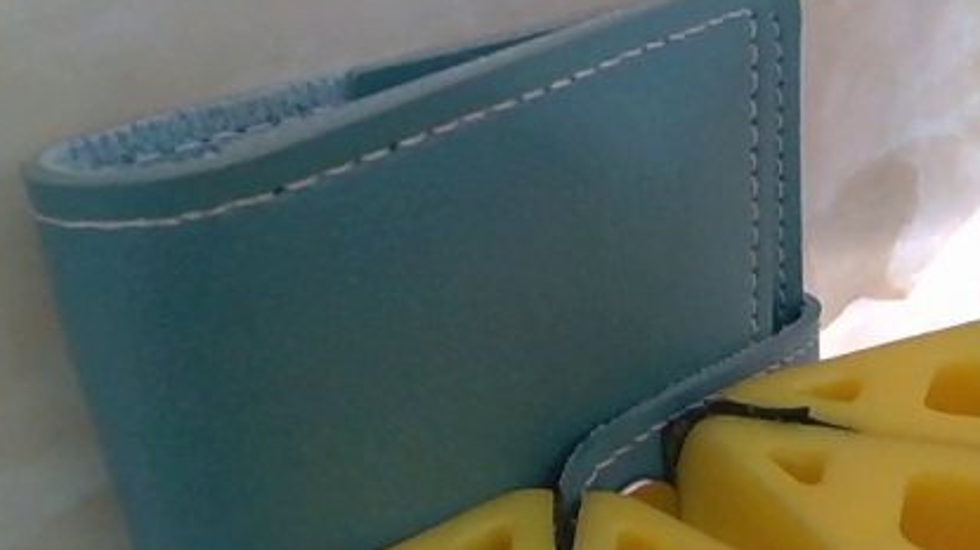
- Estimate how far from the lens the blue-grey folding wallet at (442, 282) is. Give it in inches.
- roughly 3.1 in
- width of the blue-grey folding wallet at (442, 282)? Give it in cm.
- roughly 4.2 cm
